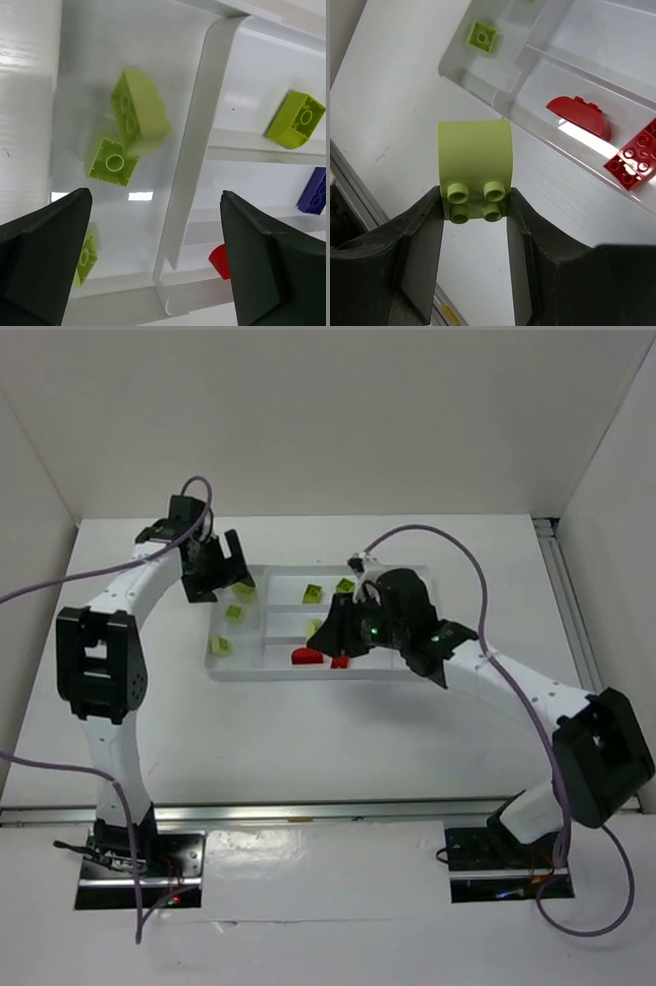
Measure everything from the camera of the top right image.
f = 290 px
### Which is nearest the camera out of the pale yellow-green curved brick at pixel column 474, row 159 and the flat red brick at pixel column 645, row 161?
The pale yellow-green curved brick

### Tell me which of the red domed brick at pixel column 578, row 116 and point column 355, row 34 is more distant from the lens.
Point column 355, row 34

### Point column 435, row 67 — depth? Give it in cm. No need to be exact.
44 cm

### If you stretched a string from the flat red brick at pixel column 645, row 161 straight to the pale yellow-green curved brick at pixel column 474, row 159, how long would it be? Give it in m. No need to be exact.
0.18 m

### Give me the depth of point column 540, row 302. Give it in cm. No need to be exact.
6 cm

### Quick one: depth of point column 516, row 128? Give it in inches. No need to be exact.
14 in

